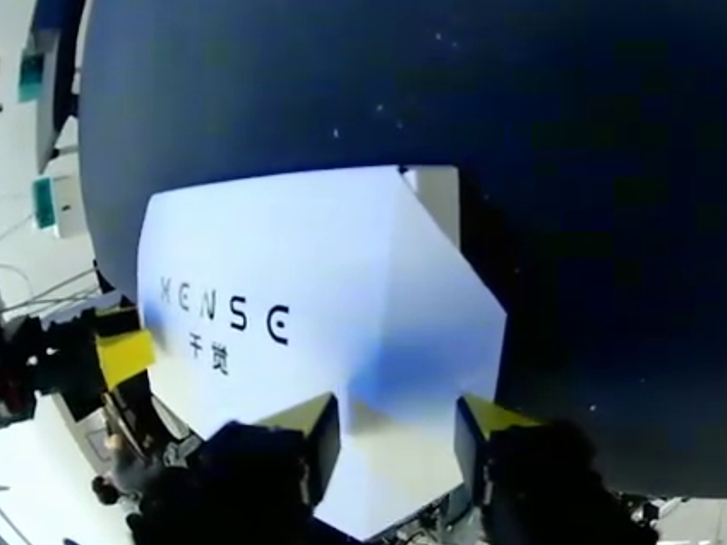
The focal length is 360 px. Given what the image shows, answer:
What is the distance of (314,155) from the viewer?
0.572 ft

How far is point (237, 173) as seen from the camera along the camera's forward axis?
0.21 meters

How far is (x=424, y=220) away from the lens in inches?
4.13

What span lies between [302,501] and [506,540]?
0.05 metres

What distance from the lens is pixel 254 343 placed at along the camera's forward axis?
136mm

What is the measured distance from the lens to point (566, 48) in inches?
3.77

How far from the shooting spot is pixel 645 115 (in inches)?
3.43

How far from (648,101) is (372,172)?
102 mm

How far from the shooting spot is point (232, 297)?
0.475ft

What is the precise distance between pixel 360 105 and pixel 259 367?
0.12 meters

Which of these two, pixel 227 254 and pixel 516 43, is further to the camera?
pixel 227 254

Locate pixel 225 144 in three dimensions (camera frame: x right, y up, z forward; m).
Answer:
(-0.093, 0.083, 0.215)

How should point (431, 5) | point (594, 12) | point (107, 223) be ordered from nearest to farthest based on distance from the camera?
point (594, 12) < point (431, 5) < point (107, 223)

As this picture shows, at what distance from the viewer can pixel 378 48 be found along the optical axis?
13.8cm

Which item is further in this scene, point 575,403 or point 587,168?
point 575,403

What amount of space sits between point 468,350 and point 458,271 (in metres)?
0.03

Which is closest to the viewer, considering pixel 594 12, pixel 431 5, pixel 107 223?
pixel 594 12

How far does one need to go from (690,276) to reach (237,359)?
184 millimetres

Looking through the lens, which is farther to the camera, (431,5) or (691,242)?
(431,5)

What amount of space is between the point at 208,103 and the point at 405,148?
0.527ft

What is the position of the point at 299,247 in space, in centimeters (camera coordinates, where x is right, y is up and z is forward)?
(-2.3, 0.9, 12.5)

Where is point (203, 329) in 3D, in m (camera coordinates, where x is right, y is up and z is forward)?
(-0.077, -0.028, 0.159)

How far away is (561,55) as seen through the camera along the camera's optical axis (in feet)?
0.32
